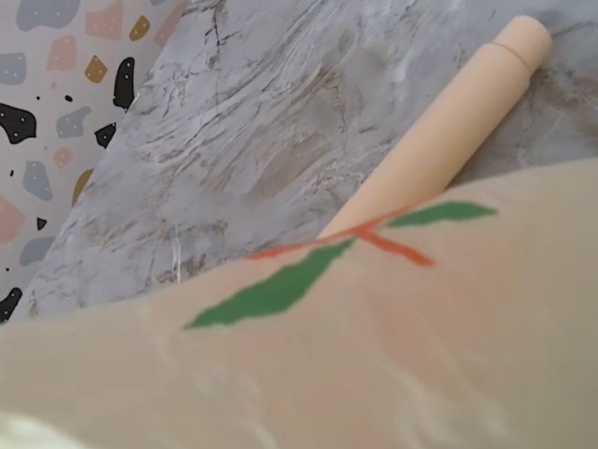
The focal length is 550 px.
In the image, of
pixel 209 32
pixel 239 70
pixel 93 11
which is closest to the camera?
pixel 239 70

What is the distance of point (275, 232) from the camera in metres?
0.353

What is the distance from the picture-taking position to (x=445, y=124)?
28.8 centimetres

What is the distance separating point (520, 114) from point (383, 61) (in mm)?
100

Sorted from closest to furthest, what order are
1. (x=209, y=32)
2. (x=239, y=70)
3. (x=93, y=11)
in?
(x=239, y=70), (x=209, y=32), (x=93, y=11)

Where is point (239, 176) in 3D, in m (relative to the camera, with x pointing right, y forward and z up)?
(-0.043, 0.393, 0.030)

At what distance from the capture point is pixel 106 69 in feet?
1.840

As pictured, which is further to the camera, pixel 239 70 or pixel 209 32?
pixel 209 32

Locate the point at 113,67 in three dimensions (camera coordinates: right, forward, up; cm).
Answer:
(-19.0, 56.5, 14.5)

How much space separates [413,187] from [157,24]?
40.7 cm

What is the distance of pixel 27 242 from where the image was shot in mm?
540

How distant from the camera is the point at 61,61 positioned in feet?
1.735

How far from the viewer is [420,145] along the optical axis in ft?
0.947

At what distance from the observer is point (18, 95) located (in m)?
0.508

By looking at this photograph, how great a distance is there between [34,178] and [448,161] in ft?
1.367

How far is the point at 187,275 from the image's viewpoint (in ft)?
1.244

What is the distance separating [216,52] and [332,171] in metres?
0.182

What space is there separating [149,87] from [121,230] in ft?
0.455

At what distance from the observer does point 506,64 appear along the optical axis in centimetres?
28.8

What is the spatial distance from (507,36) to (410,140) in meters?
0.065

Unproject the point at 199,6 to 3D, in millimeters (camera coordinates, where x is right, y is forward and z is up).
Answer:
(-92, 518, 180)
